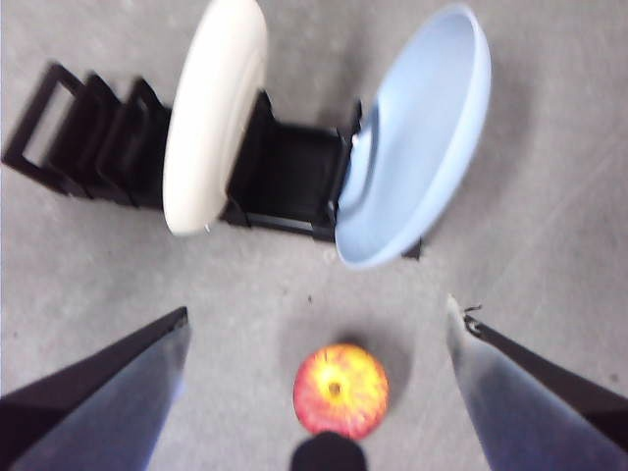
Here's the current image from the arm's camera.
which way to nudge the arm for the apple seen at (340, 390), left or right right
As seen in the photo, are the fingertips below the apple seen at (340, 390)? no
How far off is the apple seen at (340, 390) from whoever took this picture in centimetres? 31.6
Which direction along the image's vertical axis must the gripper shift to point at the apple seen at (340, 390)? down
